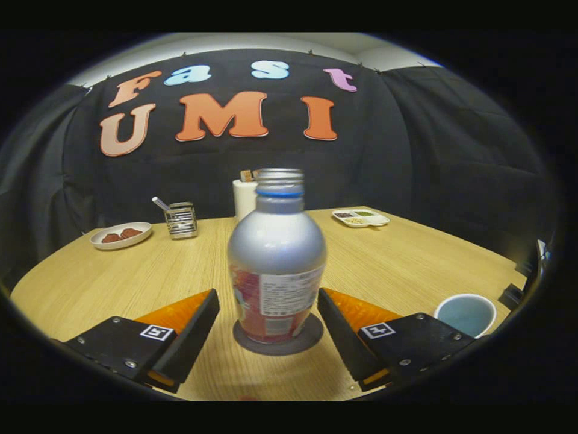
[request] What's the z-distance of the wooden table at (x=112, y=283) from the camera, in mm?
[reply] 206
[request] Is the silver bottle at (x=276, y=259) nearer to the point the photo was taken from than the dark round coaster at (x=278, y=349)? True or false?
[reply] True
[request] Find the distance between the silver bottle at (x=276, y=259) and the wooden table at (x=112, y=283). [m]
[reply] 0.309
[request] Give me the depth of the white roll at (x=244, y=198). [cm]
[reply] 46.5
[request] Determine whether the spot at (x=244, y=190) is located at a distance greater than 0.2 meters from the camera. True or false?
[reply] True
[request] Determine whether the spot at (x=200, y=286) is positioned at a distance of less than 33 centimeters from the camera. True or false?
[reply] True
